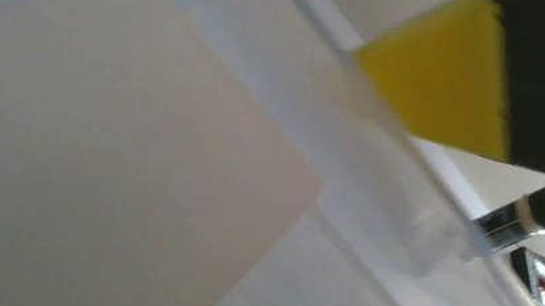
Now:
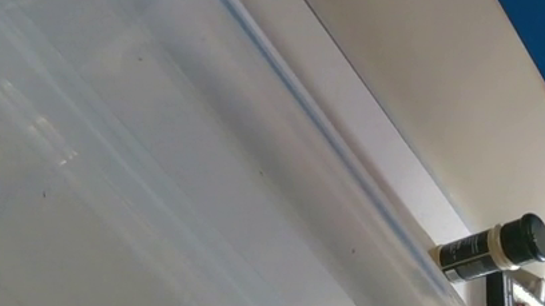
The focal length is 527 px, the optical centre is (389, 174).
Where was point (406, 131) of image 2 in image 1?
hidden
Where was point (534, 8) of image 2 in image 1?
hidden
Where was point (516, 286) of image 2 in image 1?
[537, 263]
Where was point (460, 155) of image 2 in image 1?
hidden
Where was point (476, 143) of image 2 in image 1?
hidden
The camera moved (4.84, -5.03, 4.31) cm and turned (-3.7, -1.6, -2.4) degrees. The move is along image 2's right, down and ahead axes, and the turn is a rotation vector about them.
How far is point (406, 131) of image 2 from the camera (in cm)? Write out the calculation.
In image 1: hidden, so can't triangulate
Estimated depth ≈ 60.9 cm
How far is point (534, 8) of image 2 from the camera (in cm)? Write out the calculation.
In image 1: hidden, so can't triangulate
Estimated depth ≈ 50.1 cm
